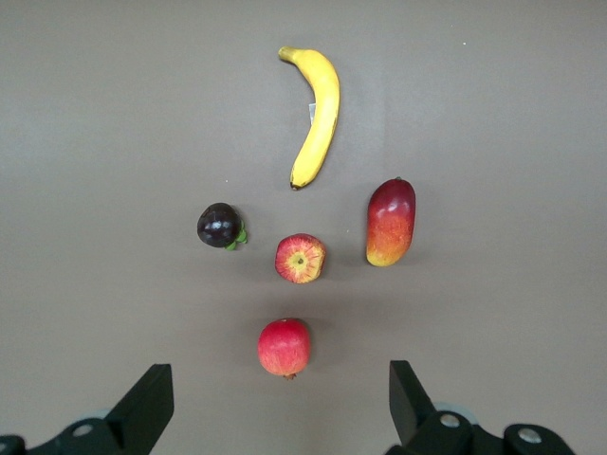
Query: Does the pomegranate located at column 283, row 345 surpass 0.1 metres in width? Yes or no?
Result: no
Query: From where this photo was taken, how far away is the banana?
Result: 0.468 metres
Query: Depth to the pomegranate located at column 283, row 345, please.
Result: 0.501 metres
